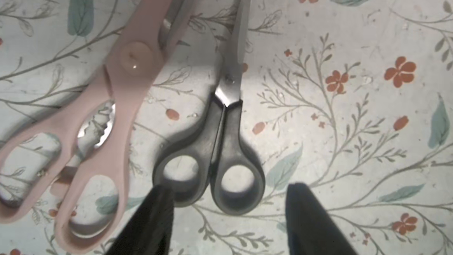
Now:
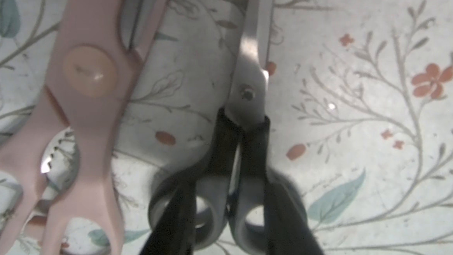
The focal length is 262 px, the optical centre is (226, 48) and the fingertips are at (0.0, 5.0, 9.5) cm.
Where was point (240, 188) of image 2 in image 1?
[220, 154]
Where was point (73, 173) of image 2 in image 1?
[99, 140]
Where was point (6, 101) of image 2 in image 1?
[64, 81]
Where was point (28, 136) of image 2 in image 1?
[79, 104]
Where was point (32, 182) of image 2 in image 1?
[70, 144]
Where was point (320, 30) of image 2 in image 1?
[274, 45]
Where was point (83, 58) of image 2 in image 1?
[136, 49]
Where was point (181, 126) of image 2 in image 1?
[184, 106]
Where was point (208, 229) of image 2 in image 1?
[193, 191]
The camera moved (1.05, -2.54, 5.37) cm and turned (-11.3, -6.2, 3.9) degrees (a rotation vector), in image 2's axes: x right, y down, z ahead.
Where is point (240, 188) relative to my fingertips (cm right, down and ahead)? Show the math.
Same point in image 1: (220, 154)
Lens distortion: small
Without the rotation = (220, 154) rotated by (11.3, 6.2, -3.9) degrees = (253, 97)
Parallax in y = 97 − 188 = -91 px
Pixels from centre = 97 − 48 = 49 px
Depth = (focal length × move down − pixels from centre × move ahead) ÷ parallax = (262 × (-2.54) − 49 × 5.37) ÷ (-91) = (-665.48 − 263.13) ÷ (-91) = -928.61 ÷ (-91) = 10.2 cm
Right of the camera ≈ 0.6 cm
Down from the camera ≈ 5.1 cm
Offset = (right, down, depth) − fingertips = (0.6, 5.1, 10.2) − (0.0, 5.0, 9.5) = (0.6, 0.1, 0.7) cm
Between the fingers? maybe
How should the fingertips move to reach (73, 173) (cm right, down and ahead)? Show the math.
Same point in image 1: (99, 140)
Lens distortion: small
Without the rotation = (99, 140) rotated by (11.3, 6.2, -3.9) degrees = (142, 89)
Parallax in y = 89 − 173 = -84 px
Pixels from centre = 89 − 48 = 41 px
Depth = (focal length × move down − pixels from centre × move ahead) ÷ parallax = (262 × (-2.54) − 41 × 5.37) ÷ (-84) = (-665.48 − 220.17) ÷ (-84) = -885.65 ÷ (-84) = 10.5 cm
Right of the camera ≈ -6.1 cm
Down from the camera ≈ 4.7 cm
Offset = (right, down, depth) − fingertips = (-6.1, 4.7, 10.5) − (0.0, 5.0, 9.5) = (-6.1, -0.3, 1.0) cm
Between the fingers? no
